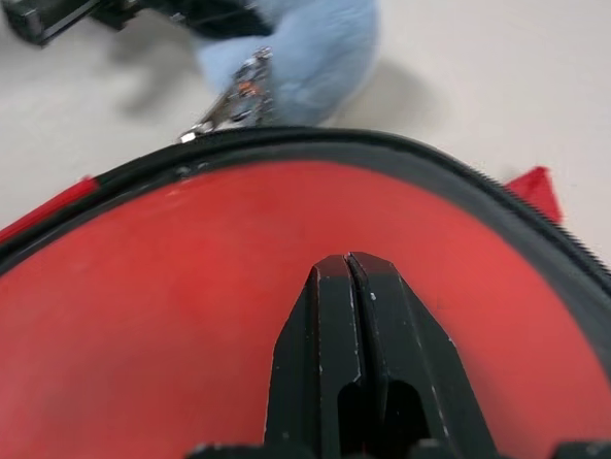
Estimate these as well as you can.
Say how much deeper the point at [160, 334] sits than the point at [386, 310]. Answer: My estimate is 3.1 cm.
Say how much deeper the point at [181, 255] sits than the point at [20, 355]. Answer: My estimate is 2.1 cm.
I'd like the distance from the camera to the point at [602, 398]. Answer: It's roughly 10.3 cm from the lens.
